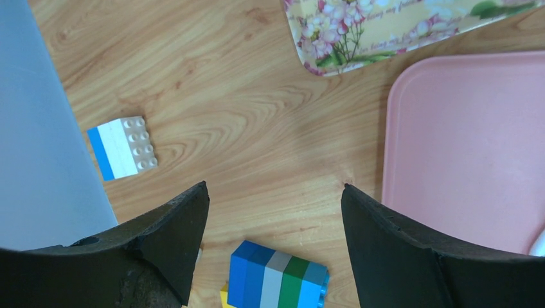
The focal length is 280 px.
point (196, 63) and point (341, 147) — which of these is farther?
point (196, 63)

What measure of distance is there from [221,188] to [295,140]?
0.344ft

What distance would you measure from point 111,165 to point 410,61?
0.326 meters

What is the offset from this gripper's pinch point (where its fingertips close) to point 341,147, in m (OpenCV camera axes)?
(0.060, -0.026, 0.107)

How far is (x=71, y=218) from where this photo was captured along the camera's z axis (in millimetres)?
391

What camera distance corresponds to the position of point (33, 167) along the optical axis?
0.366 meters

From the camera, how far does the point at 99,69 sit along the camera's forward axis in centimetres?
33.7

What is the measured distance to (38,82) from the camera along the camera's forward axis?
396mm

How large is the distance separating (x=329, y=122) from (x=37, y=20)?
397 millimetres

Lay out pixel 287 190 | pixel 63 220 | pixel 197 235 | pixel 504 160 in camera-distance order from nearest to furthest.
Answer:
1. pixel 197 235
2. pixel 504 160
3. pixel 287 190
4. pixel 63 220

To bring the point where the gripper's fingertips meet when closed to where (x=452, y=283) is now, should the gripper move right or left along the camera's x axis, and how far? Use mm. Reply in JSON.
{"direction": "right", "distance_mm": 38}

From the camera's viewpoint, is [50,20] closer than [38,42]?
Yes

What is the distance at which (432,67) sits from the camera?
8.48 inches

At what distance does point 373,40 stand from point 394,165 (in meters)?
0.107

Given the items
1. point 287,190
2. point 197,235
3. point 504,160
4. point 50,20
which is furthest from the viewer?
point 50,20

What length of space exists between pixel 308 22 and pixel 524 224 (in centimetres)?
24.1

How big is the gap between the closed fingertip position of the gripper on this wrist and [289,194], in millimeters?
138

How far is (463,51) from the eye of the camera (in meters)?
0.209

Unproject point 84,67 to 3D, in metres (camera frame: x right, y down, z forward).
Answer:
(-0.242, -0.112, 0.344)

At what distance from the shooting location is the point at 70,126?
41.9 centimetres

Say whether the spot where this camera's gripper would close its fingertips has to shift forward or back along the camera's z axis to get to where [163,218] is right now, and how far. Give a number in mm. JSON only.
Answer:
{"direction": "back", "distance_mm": 56}

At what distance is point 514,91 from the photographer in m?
0.201

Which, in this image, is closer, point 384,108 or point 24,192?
point 384,108

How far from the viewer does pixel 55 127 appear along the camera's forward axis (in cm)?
40.1

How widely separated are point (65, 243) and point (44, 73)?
249mm

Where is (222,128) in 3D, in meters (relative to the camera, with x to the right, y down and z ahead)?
(-0.058, -0.030, 0.295)

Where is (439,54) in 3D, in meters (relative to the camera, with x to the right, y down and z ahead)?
(0.126, -0.079, 0.214)
